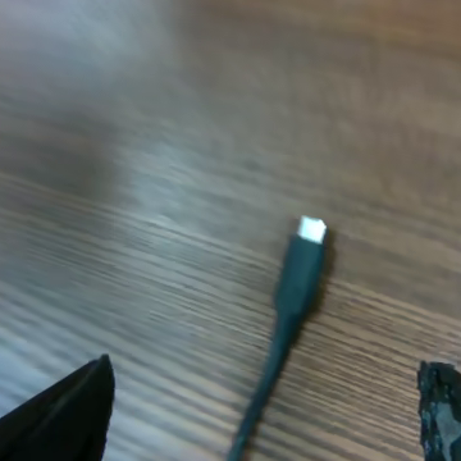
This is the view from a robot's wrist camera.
Input: For alignment with the connector at (x=310, y=232), is a rightward move of the end effector required? (Y/N)
Output: Y
Input: Looking down the gripper's axis, how far ahead of the tips is the connector at (x=310, y=232)?
Output: 1.9 inches
